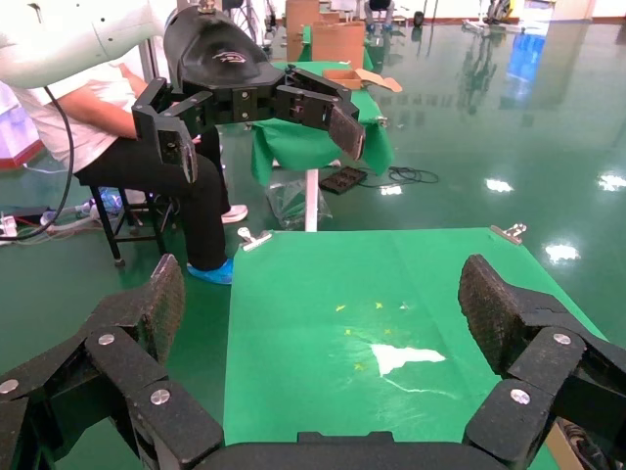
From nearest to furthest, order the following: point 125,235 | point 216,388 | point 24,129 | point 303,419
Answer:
point 303,419 → point 216,388 → point 125,235 → point 24,129

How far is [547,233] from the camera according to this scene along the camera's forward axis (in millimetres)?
2181

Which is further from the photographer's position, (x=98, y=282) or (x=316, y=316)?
(x=98, y=282)

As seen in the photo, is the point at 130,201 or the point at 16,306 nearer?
the point at 16,306

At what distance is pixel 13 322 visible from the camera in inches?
56.52

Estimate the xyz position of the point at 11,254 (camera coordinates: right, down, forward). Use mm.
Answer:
(-1300, 82, 1761)

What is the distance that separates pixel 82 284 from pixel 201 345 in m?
0.599

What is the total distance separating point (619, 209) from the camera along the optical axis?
237.4 cm

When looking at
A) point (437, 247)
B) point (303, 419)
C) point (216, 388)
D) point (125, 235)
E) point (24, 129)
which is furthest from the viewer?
point (24, 129)

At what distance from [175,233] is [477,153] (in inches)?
83.35

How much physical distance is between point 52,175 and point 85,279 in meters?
1.077

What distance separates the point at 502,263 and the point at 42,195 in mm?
2258

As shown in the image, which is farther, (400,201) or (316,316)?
(400,201)

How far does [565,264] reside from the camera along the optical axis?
1967 mm

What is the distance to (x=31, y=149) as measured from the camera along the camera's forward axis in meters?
2.556

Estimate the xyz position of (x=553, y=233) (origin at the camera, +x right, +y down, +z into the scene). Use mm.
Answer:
(1197, -7, 2181)

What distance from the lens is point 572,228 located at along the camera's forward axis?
2214 millimetres

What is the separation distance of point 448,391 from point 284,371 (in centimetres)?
23.5

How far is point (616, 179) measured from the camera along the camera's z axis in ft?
8.755

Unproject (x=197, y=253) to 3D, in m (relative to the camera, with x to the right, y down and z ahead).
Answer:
(-0.428, 0.067, 1.552)

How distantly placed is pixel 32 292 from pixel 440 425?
1594mm

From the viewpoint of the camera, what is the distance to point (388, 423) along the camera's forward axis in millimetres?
562

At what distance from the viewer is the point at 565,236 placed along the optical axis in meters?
2.158
